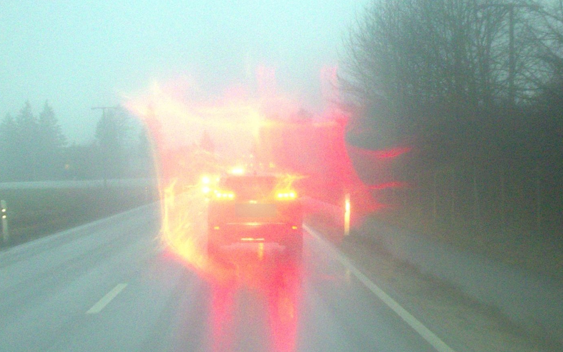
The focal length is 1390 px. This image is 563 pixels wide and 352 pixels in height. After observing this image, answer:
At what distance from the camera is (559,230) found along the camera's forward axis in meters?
37.9

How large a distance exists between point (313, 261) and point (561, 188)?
39.8 ft

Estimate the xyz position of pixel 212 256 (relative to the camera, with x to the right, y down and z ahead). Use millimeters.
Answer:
(-1220, 1404, 24398)

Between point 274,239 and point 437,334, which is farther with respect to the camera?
point 274,239

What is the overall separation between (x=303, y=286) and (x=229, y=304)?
4.37 ft

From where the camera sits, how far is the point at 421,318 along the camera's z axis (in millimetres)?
14212

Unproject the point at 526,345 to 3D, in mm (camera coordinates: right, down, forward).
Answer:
(2369, 1628, 13398)

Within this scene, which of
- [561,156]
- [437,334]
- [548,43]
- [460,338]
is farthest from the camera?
[561,156]

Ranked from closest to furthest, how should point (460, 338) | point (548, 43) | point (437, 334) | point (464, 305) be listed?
point (437, 334)
point (460, 338)
point (464, 305)
point (548, 43)

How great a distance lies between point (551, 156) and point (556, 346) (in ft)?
78.2

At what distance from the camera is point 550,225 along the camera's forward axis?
38.0 meters

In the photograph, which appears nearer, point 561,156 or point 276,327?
point 276,327

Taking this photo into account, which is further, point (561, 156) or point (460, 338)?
point (561, 156)

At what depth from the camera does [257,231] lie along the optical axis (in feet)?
79.9

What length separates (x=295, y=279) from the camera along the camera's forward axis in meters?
24.3

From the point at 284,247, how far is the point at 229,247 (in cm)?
99

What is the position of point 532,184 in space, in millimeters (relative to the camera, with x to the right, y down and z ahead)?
(6861, 236, 38017)

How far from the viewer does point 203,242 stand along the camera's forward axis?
961 inches

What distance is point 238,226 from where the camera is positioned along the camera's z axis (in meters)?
24.4

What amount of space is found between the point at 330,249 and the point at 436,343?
11.5 m

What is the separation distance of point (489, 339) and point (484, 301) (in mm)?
3927

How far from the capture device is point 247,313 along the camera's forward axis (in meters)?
24.4

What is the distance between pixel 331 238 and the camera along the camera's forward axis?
80.3 feet
